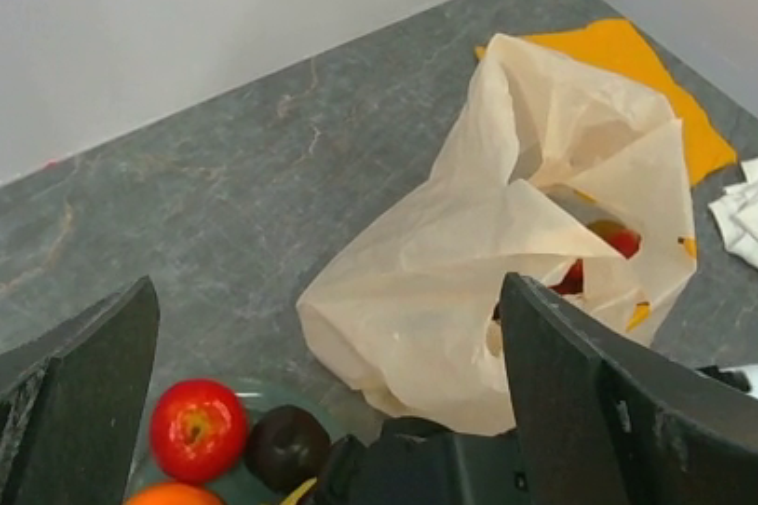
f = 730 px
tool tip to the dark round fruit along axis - 5.2 in
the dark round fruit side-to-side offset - Left: 1.3 in
